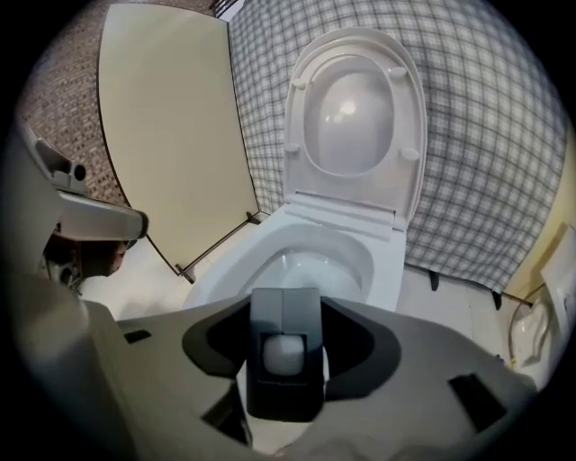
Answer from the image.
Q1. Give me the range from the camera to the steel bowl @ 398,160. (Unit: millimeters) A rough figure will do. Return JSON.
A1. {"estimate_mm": null}

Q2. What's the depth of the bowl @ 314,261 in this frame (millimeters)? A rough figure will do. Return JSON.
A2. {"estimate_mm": 432}

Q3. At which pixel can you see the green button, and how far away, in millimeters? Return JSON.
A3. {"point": null, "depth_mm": null}

